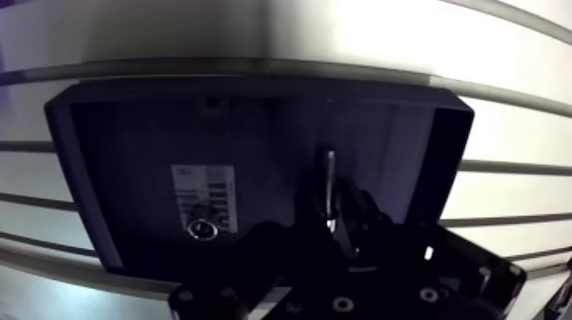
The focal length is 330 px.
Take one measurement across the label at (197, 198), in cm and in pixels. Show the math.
Physical size ≈ 3.6 cm
Edge pixels: (176, 198), (235, 198)
Size in pixels = 235 - 176 = 59 px
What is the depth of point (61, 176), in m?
0.192
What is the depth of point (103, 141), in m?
0.166
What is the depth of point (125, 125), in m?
0.164
